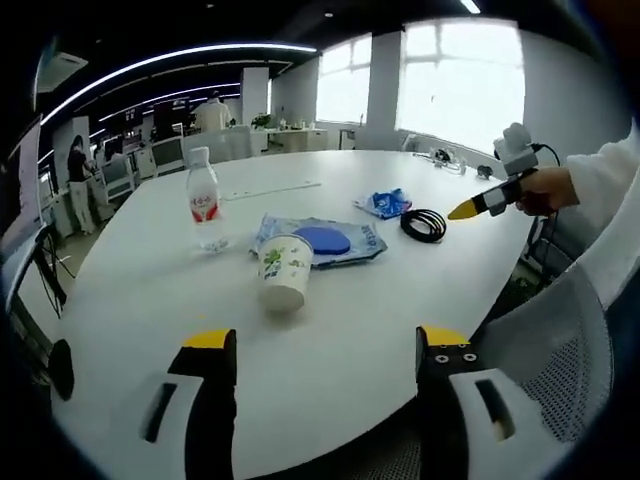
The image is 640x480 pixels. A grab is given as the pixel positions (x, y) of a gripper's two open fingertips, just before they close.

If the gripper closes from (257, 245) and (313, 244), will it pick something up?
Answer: No

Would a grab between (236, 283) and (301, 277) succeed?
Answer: No

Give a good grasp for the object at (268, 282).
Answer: [[251, 277], [320, 270]]

